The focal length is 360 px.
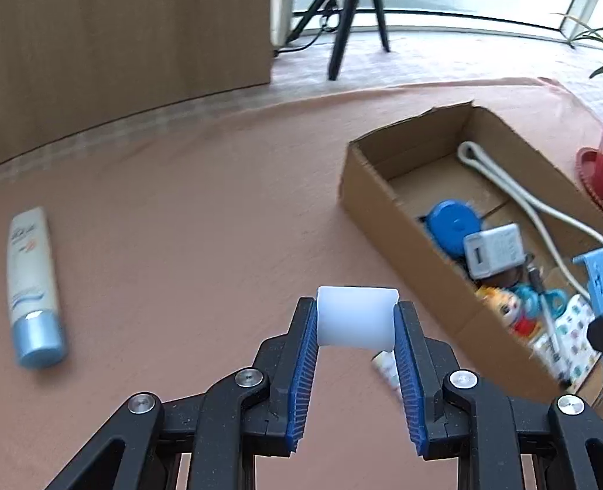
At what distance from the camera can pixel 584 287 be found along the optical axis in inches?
9.61

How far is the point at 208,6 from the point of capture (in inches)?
11.73

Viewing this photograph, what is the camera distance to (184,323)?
0.757 feet

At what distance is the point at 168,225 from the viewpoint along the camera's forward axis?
0.273 m

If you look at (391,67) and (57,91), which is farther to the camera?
(391,67)

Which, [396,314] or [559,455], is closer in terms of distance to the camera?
[559,455]

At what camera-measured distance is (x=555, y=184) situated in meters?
0.253

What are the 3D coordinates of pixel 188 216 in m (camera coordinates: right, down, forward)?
(-0.091, -0.021, 0.278)

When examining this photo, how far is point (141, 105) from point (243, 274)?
0.234 meters

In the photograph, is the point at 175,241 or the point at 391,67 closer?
the point at 175,241

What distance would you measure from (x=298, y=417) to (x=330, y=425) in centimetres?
14.5

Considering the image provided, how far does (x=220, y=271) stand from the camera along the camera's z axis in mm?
254

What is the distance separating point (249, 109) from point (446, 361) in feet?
1.066

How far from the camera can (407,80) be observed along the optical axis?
41.9 centimetres

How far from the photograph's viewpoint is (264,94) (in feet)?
1.236

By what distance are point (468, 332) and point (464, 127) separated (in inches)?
8.13

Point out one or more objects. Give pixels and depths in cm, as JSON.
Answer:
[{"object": "white cap", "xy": [355, 317], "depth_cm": 11.5}]

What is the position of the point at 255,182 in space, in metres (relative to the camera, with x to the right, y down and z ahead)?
(-0.040, -0.052, 0.301)
